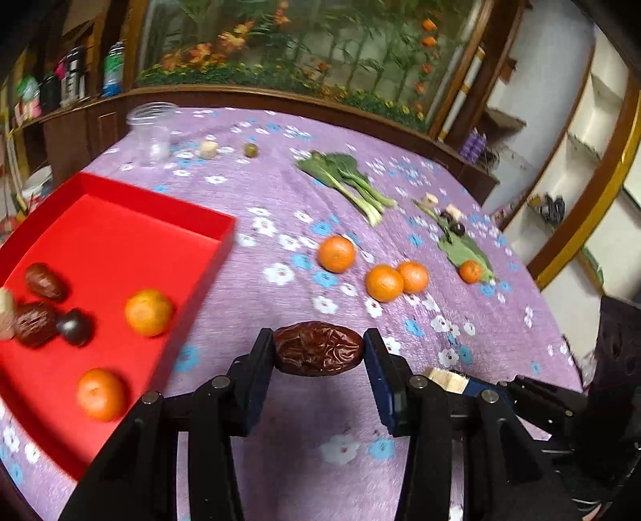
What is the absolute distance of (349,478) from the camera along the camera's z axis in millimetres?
117

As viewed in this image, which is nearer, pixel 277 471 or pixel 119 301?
pixel 277 471

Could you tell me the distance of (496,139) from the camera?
1.234 m

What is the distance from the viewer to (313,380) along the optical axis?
0.530ft

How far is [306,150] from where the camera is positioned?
433mm

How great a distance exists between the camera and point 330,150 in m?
0.472

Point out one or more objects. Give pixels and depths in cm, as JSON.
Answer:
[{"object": "red tray", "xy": [119, 224], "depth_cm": 18.9}]

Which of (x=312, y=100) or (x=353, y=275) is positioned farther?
(x=312, y=100)

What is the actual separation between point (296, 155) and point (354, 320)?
1.065 feet

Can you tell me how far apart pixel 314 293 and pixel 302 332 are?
10.5cm

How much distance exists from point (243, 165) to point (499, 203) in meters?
1.763

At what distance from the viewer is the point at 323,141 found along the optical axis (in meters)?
0.498

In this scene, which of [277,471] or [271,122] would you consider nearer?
[277,471]

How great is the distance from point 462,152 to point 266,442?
1.725 metres

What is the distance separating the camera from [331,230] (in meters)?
0.276

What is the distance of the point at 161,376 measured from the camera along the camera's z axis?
0.116 m

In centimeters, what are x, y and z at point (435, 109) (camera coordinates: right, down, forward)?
(71.1, -98.7, 115.6)

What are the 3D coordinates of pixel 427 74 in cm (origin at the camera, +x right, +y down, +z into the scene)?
(63.8, -115.4, 100.7)
